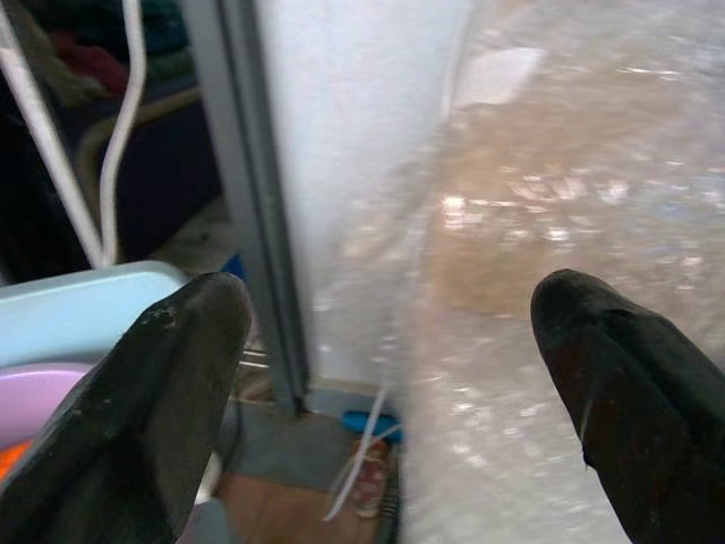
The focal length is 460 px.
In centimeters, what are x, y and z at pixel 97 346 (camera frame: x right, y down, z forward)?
(-26.5, 7.4, 45.0)

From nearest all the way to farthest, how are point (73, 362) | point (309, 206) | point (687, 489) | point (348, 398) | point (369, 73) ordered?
point (687, 489) → point (73, 362) → point (369, 73) → point (309, 206) → point (348, 398)

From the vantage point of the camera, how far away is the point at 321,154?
73.7cm

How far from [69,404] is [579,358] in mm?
82

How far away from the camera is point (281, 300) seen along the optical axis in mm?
881

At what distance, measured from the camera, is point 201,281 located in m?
0.090

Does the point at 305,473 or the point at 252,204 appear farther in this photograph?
the point at 305,473

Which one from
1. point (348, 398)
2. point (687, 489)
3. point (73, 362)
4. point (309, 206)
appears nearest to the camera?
point (687, 489)

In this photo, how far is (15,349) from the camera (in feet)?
1.396

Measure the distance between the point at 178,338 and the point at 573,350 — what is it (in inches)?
2.72

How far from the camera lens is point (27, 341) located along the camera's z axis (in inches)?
16.80

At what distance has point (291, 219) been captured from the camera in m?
0.811

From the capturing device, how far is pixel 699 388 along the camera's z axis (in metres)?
0.061

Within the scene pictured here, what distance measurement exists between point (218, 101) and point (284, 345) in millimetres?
474

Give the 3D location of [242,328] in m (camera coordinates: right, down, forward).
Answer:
(-0.027, 0.012, 0.102)

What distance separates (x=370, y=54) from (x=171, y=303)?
2.098 ft

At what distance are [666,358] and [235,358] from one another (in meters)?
0.077

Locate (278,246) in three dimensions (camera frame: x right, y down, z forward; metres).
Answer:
(-0.160, -0.046, 0.832)

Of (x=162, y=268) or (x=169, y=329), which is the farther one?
(x=162, y=268)

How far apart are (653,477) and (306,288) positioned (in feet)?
2.702

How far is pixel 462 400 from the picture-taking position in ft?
0.501

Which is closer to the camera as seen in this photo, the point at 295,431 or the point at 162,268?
the point at 162,268

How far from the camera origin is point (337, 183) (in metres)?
0.757
